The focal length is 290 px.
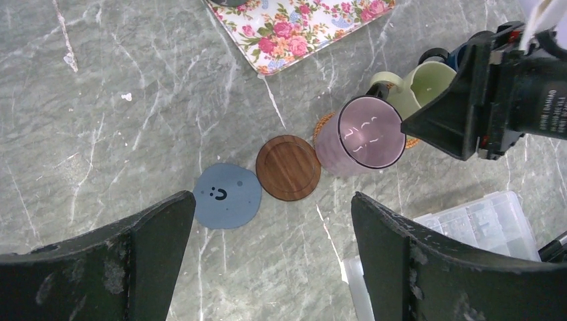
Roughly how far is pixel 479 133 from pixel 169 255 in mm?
251

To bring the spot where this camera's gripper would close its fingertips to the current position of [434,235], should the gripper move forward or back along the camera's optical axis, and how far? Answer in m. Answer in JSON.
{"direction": "back", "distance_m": 0.060}

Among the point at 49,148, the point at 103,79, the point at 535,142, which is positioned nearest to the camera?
the point at 49,148

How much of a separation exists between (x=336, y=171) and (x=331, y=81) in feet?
0.488

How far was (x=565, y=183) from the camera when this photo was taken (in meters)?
0.530

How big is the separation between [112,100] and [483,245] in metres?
0.535

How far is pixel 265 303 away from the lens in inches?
13.88

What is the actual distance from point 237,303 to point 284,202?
0.135 m

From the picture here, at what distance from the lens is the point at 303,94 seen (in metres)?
0.426

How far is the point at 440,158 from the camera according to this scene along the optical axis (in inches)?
18.41

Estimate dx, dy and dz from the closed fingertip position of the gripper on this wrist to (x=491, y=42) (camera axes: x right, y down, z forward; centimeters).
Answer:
(15.2, -10.1, 5.0)

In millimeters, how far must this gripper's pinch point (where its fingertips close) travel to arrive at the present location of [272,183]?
232

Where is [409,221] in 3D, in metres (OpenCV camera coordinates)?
(0.045, 0.021, 0.102)

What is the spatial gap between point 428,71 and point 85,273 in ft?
1.435

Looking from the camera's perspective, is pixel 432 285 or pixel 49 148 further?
pixel 49 148

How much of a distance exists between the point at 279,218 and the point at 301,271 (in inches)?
2.93

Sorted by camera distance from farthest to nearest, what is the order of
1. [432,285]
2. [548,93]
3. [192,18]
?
[192,18] > [548,93] > [432,285]

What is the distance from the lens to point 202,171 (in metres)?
0.366

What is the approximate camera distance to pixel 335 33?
18.14 inches

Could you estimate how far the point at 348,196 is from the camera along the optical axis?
41.0 cm

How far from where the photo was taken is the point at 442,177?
46.1cm

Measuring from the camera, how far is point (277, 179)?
384 mm

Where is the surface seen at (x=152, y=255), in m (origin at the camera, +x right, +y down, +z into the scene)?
(-0.047, 0.033, 0.103)

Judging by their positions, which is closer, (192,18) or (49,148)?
(49,148)

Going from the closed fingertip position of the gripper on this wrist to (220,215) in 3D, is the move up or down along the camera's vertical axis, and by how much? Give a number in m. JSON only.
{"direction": "down", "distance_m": 0.048}

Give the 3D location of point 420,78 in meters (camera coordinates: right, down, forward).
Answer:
(0.197, -0.119, 0.408)

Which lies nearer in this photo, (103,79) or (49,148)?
(49,148)
